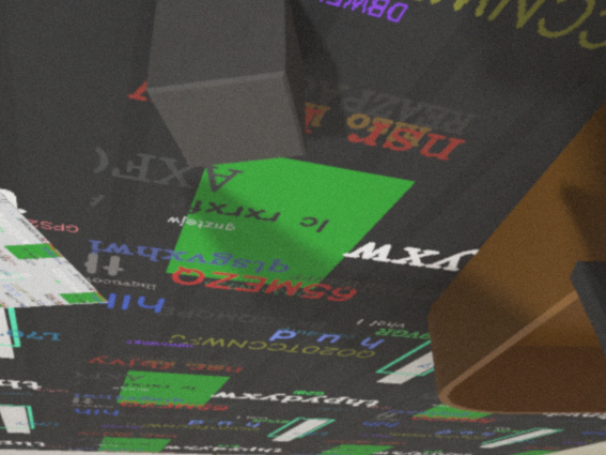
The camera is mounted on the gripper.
the block @ (229,73) depth from viewpoint	120 millimetres.
the point at (143,199) depth from viewpoint	213 millimetres.
front-most of the point at (2,298), the point at (317,420)	The point at (2,298).
the block @ (229,73)–the point at (317,420) distance	506 millimetres.
the point at (512,451) depth value	797 millimetres.
